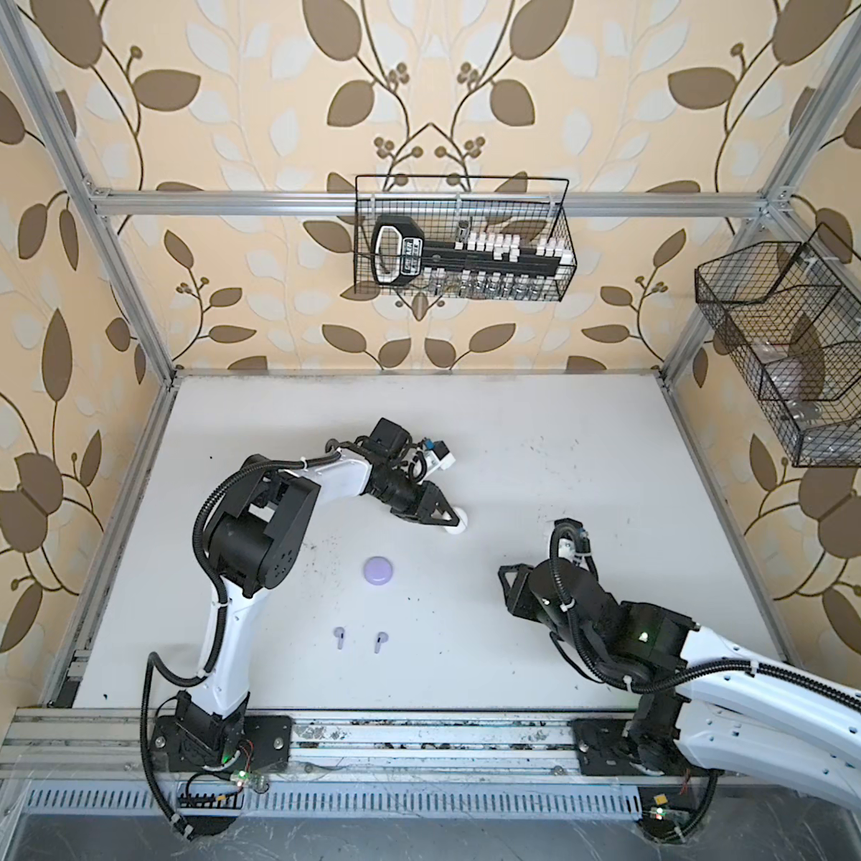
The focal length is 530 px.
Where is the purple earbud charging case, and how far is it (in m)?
(375, 570), 0.917 m
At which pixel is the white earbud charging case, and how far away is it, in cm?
(461, 527), 92.9 cm
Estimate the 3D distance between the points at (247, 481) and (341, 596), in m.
0.39
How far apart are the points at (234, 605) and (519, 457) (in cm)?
68.8
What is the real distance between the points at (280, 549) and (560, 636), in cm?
36.0
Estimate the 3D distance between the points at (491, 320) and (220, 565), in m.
0.80
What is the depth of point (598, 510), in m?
1.00
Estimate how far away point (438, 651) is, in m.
0.84
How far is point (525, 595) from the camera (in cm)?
70.1
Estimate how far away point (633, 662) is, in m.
0.56
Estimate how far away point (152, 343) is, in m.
1.19
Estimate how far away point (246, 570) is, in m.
0.57
